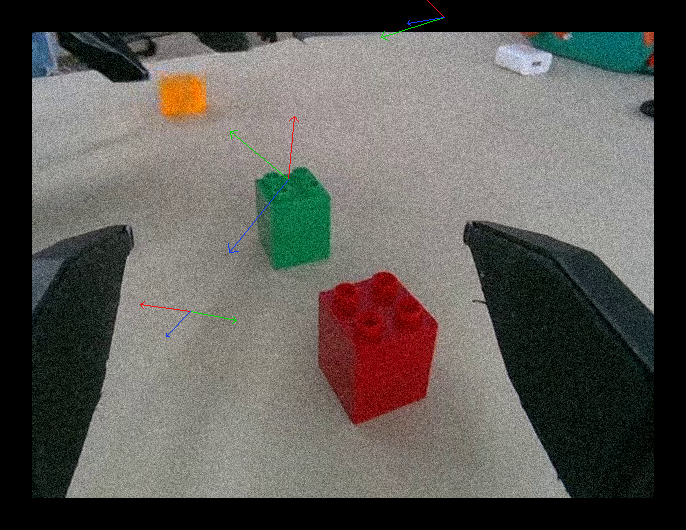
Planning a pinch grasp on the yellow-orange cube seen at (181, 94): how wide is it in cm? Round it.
4 cm

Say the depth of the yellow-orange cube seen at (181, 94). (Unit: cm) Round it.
45 cm

